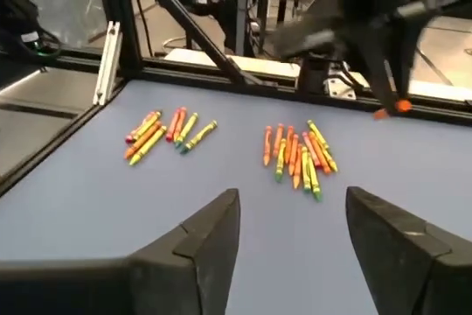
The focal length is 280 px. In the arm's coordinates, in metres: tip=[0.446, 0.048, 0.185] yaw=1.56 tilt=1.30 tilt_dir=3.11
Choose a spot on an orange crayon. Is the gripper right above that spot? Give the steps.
Orange crayon: at (281, 126)
Spot straight below the gripper: below the picture
Offset right in the picture ≈ 0.029 m
Offset up in the picture ≈ 0.335 m
Picture right, in the arm's axes = (cos(yaw), sin(yaw)) = (cos(1.56), sin(1.56)) = (0.011, 1.000)
Picture up, in the arm's axes = (-sin(yaw), cos(yaw)) = (-1.000, 0.011)
Move = offset right × picture right + offset up × picture up = 0.029 × (0.011, 1.000) + 0.335 × (-1.000, 0.011) = (-0.335, 0.033) m
Goal = tip + move = (0.446, 0.048) + (-0.335, 0.033) = (0.111, 0.081) m
Length of the move = √((-0.335)² + 0.033²) = 0.337 m
Lined up (within 0.02 m)? 0.337 ≥ 0.02, so no
